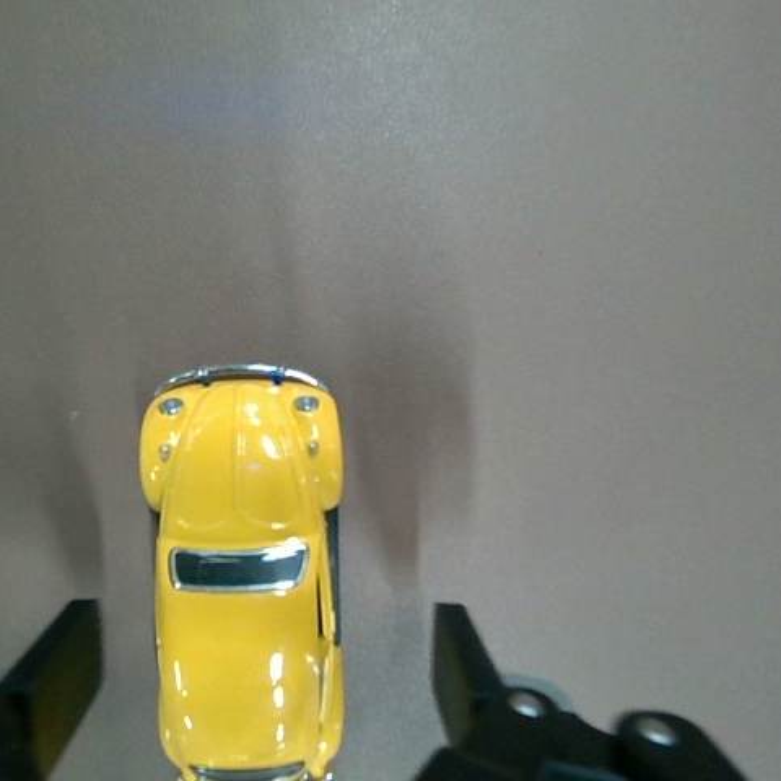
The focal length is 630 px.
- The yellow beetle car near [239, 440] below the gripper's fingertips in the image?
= no
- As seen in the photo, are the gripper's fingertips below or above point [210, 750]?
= above
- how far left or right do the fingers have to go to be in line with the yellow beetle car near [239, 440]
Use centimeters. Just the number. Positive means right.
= -0.5
